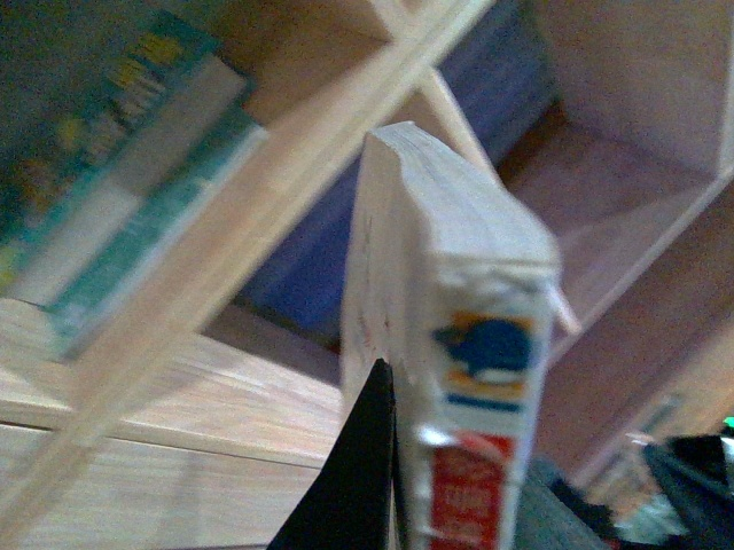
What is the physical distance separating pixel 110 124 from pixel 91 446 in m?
0.250

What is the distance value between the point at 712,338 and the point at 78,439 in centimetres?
94.5

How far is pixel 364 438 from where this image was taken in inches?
2.90

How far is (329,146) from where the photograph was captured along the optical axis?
1.019 ft

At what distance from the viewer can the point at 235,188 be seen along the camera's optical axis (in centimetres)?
32.7

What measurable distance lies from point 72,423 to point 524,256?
34.8 cm

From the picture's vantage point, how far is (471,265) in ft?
0.205

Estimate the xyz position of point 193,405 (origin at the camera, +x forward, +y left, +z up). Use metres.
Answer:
(0.419, 0.159, -0.114)

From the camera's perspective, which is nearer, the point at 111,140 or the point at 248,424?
the point at 111,140

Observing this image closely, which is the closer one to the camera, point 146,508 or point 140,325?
point 140,325

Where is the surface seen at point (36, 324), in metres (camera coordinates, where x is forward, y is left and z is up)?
(0.347, 0.253, -0.033)

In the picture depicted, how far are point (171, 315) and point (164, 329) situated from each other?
1.1 cm

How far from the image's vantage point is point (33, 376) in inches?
11.99

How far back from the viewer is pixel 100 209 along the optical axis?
35.0 cm

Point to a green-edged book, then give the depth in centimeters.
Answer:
(139,185), 35.5 centimeters

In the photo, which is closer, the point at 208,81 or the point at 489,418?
the point at 489,418

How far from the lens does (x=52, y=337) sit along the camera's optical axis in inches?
13.63

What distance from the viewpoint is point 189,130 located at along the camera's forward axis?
13.89 inches
